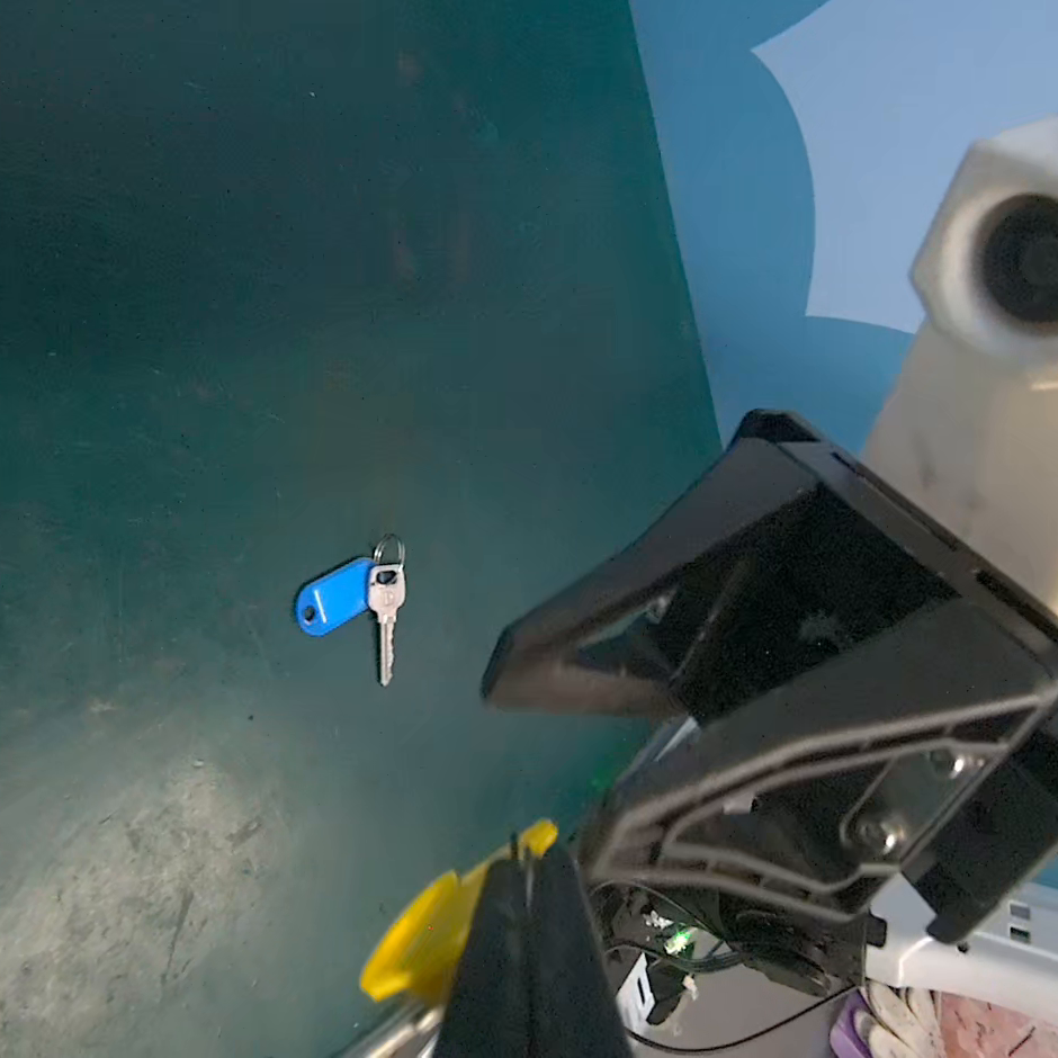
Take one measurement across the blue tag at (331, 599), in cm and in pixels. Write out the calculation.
Physical size ≈ 3.6 cm
Edges: (296, 620), (368, 579)
Size in pixels = √((368 - 296)² + (620 - 579)²) = 83 px
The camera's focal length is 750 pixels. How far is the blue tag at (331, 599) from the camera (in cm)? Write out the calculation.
Distance from the camera = focal length × physical size / size in pixels = 750 × 3.6 / 83 = 32.5 cm
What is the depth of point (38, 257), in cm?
26.0
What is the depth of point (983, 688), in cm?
12.8
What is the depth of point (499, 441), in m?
0.44
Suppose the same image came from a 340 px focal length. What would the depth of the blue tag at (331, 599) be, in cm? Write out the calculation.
Distance from the camera = focal length × physical size / size in pixels = 340 × 3.6 / 83 = 14.7 cm
